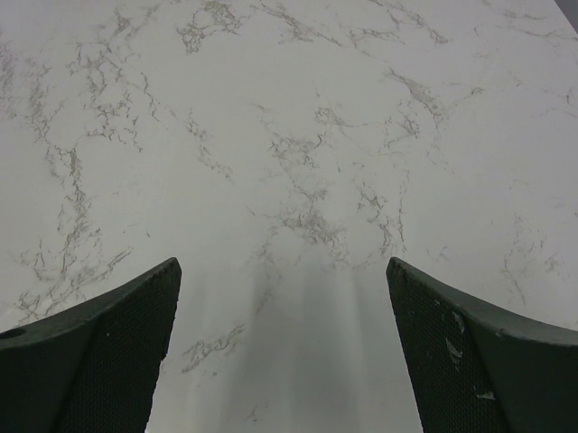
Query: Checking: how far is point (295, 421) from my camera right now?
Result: About 17.7 centimeters.
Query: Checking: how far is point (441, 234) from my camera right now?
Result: About 22.8 centimeters.
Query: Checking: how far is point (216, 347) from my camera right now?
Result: About 19.7 centimeters.
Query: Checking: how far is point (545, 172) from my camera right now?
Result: About 25.0 centimeters.
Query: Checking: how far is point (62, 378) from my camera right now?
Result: About 7.2 centimeters.
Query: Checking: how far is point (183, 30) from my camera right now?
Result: About 35.6 centimeters.
